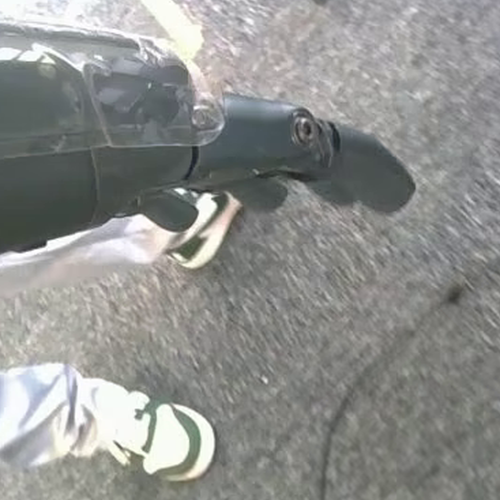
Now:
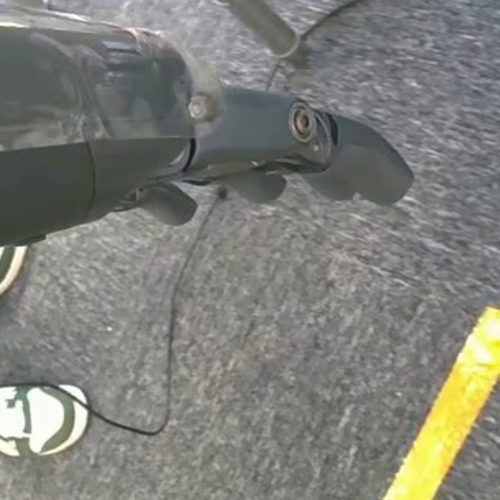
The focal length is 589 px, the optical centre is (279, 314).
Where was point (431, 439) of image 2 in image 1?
out of view
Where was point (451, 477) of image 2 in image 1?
out of view
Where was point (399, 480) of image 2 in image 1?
out of view
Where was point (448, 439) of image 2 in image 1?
out of view
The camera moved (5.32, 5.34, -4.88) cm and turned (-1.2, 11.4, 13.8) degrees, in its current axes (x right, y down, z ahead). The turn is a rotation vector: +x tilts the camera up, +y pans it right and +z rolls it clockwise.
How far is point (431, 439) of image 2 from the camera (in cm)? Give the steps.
Same point in image 1: out of view, so can't triangulate
Depth by eye ~ 25.6 cm
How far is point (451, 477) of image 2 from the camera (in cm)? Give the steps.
Same point in image 1: out of view, so can't triangulate
Depth by eye ~ 25.0 cm
